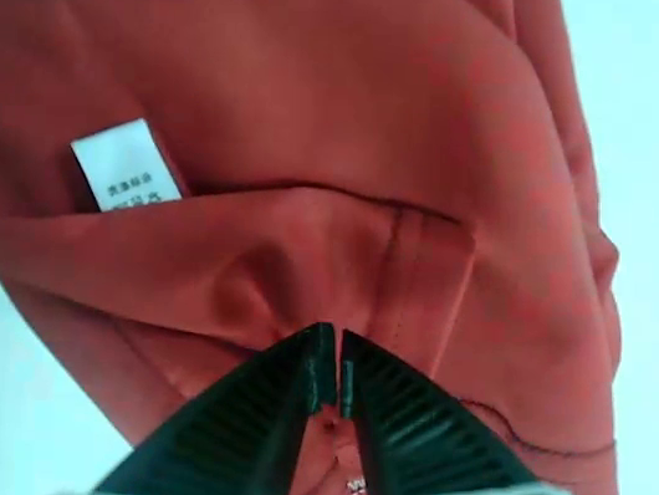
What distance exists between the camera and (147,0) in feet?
0.409

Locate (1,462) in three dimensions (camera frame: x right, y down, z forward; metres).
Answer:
(-0.101, 0.066, 0.177)

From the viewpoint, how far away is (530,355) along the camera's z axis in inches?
5.80

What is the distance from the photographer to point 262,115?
13.3 cm

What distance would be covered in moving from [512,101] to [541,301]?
51 mm

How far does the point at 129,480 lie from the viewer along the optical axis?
0.084 metres

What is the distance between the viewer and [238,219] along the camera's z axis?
135mm

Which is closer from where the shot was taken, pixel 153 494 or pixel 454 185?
pixel 153 494

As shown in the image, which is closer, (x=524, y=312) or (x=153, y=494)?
(x=153, y=494)

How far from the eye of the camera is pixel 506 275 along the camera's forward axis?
141 mm

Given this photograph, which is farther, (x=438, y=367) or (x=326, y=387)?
(x=438, y=367)

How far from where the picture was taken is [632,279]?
0.161m

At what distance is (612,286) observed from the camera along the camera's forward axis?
0.529 ft

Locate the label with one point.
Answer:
(129, 162)

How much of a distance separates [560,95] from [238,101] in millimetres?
79

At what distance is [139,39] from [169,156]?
26mm

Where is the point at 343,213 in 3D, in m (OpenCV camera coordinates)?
(0.004, -0.009, 0.140)
